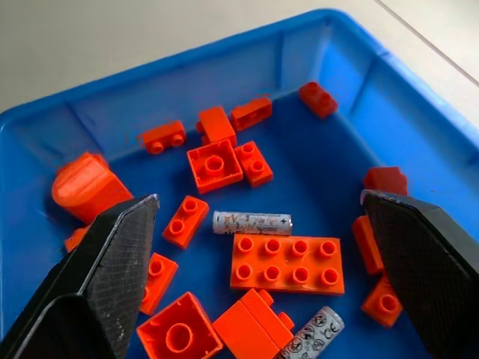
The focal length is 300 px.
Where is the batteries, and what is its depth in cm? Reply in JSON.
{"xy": [251, 222], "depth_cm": 17.6}
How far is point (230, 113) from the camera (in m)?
0.232
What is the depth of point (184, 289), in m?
0.170
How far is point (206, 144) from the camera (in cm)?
21.1
